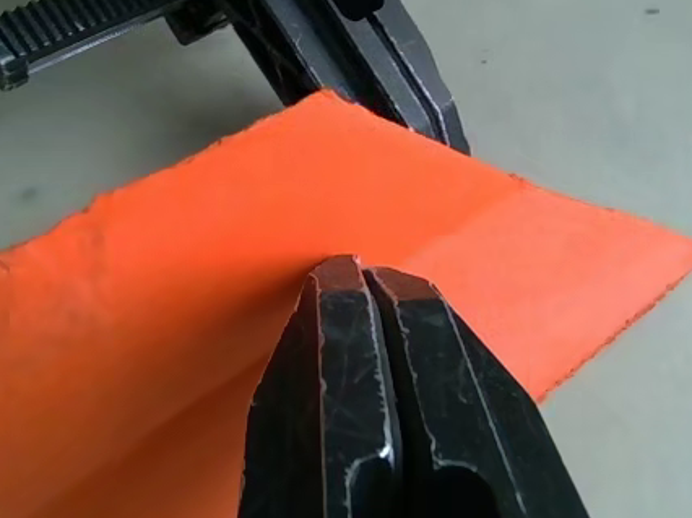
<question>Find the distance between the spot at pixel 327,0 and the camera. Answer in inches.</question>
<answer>Looks like 4.7 inches.</answer>
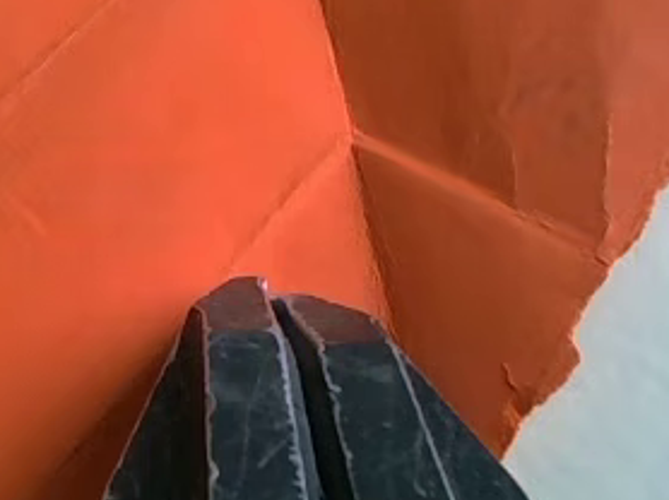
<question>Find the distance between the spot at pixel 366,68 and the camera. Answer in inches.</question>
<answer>Looks like 4.7 inches.</answer>
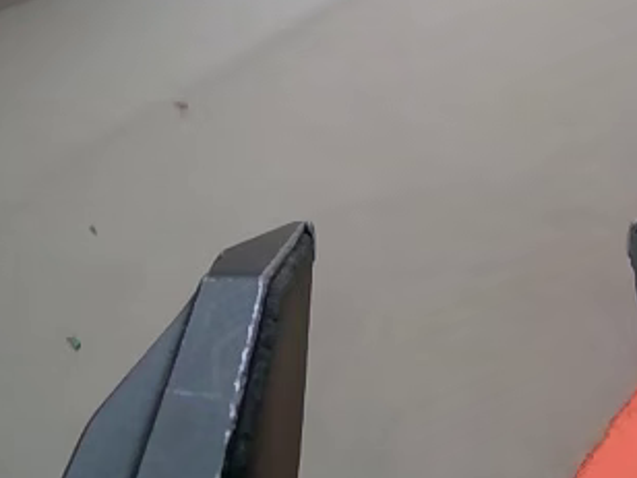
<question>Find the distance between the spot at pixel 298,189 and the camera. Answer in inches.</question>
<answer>Looks like 8.7 inches.</answer>
